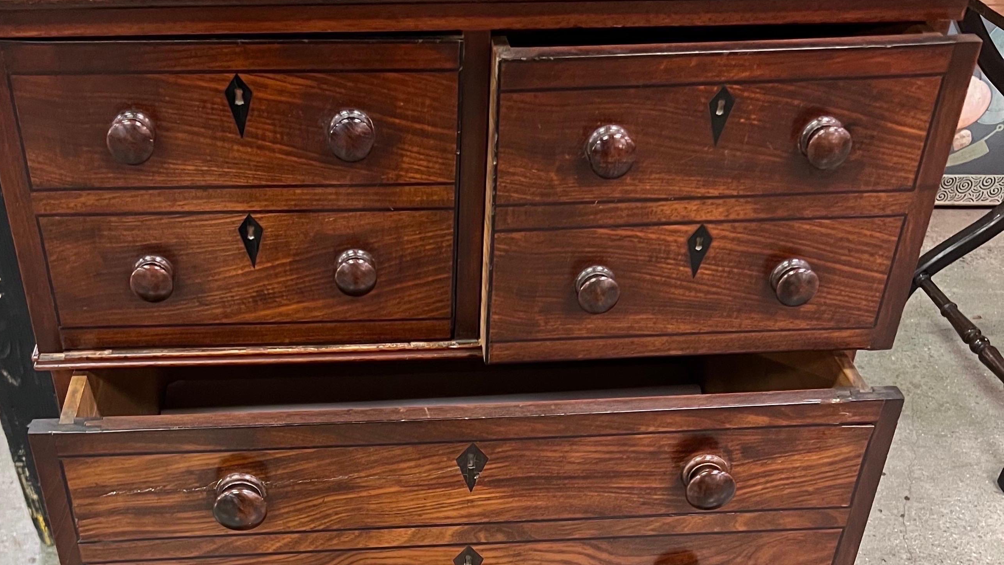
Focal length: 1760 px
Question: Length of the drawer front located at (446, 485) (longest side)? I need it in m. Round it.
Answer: 0.5 m

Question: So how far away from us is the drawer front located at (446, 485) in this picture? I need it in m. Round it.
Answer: 1.2 m

